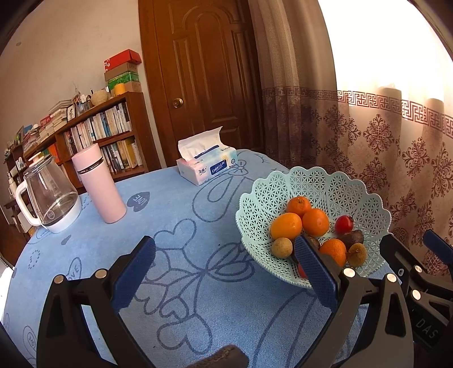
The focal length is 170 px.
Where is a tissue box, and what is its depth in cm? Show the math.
Pixel: (214, 161)
Endpoints: (204, 152), (212, 177)
Size in the image = sqrt((212 - 204)^2 + (177 - 152)^2) = 26 px
Actual size: about 6.2 cm
Depth = focal length * actual size / size in the image = 170 * 6.2 / 26 = 40.5 cm
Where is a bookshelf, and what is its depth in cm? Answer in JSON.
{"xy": [134, 100], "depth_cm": 92.9}
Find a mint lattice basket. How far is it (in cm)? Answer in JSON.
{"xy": [334, 193], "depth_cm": 25.5}
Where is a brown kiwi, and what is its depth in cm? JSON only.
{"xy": [354, 237], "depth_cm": 16.5}
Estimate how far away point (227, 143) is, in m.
1.29
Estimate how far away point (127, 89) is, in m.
0.89
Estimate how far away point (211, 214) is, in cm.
29.7
